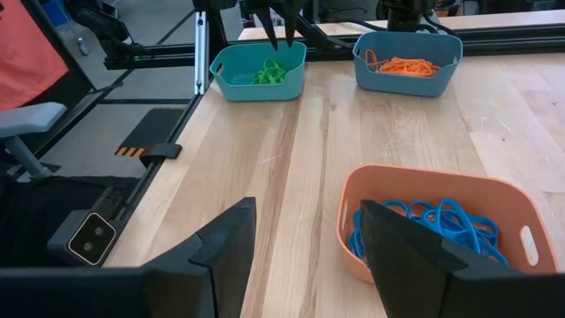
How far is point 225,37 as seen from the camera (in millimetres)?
564

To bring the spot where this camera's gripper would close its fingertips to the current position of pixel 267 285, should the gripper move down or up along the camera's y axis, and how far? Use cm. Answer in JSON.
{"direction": "down", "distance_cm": 10.0}

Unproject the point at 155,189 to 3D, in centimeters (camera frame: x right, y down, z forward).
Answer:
(-16.8, 3.8, 37.6)

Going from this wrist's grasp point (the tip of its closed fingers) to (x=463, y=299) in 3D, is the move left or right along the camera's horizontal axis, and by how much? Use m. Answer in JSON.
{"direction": "right", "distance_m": 0.025}

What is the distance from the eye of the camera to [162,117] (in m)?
1.900

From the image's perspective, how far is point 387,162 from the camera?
1.184ft

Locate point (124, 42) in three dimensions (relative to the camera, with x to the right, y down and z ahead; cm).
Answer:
(-34.7, -25.7, 62.3)

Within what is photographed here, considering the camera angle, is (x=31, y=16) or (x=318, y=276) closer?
(x=318, y=276)

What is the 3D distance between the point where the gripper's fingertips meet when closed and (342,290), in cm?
18.7

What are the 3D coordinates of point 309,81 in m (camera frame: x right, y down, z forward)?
(0.047, -0.141, 0.517)

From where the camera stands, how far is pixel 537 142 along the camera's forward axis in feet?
1.163

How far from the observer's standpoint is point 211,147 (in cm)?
42.2

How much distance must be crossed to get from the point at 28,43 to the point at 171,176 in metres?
2.152

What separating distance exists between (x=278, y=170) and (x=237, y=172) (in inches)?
2.13

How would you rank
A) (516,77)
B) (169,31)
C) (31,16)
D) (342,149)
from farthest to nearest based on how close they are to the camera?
1. (169,31)
2. (31,16)
3. (516,77)
4. (342,149)

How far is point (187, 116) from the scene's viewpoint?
48.6cm

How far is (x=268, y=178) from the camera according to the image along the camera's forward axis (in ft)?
1.199

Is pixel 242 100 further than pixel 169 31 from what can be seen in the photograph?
No

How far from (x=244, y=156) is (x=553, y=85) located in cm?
47.6

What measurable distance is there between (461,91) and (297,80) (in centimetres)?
25.8

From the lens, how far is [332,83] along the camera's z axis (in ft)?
1.658

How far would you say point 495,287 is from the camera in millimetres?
48

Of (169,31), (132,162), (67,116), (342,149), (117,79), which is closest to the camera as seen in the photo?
(342,149)

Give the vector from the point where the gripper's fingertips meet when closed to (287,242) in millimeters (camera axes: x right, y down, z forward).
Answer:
(-6, 68, 192)

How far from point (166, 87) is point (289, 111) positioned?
2034mm

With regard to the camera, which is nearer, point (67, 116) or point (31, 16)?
point (31, 16)

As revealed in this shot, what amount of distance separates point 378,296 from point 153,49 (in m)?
0.661
